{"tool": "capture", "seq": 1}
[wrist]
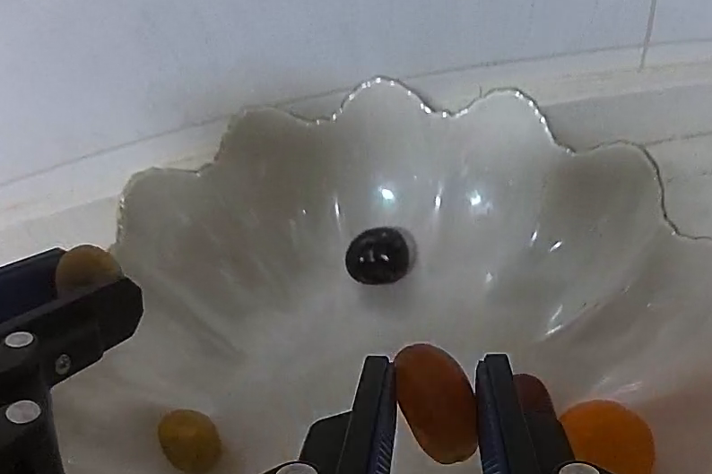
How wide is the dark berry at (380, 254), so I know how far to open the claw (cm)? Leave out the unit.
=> 3.2
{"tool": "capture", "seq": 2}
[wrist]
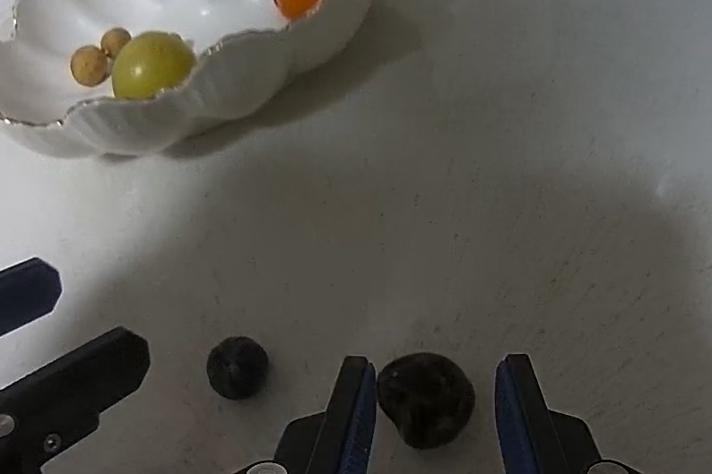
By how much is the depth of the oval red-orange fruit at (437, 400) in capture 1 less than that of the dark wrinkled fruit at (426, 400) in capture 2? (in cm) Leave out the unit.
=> 3.8
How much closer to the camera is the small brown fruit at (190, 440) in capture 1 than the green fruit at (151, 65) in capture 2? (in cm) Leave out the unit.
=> 4.0
